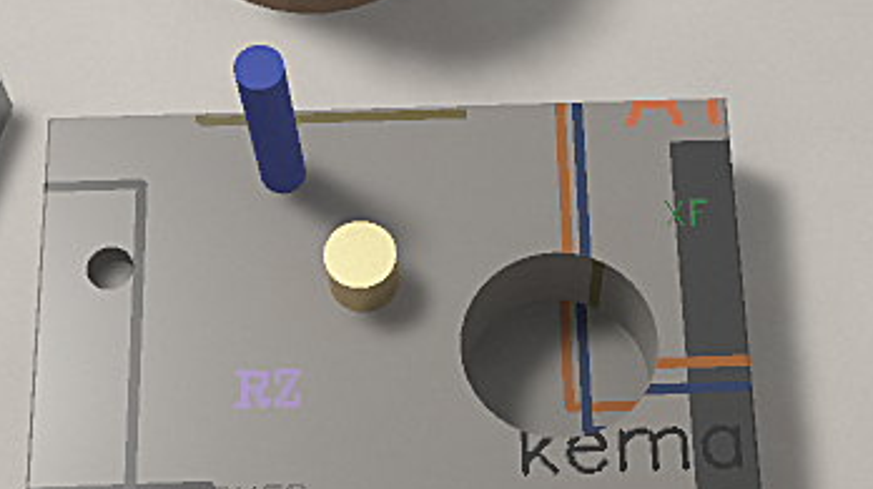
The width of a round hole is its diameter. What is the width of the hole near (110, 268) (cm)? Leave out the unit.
0.7
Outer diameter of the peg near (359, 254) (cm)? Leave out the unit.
1.0
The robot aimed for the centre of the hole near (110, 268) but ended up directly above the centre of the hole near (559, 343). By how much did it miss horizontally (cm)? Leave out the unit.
6.3
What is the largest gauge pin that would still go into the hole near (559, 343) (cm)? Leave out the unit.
2.7
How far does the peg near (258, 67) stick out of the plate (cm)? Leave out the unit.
3.1
